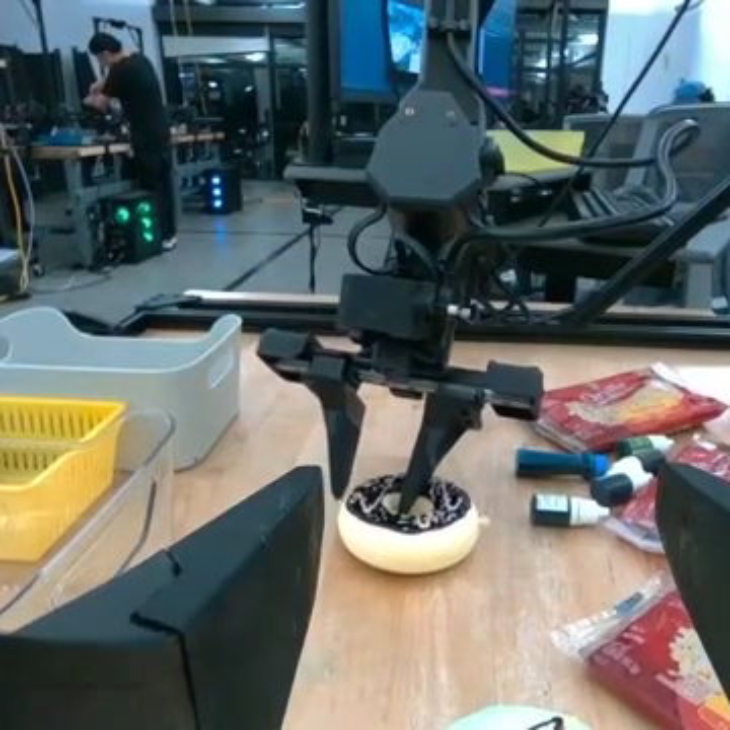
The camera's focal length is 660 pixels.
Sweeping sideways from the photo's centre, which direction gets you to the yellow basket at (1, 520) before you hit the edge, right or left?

left

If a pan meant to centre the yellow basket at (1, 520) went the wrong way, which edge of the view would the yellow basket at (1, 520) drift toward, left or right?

left

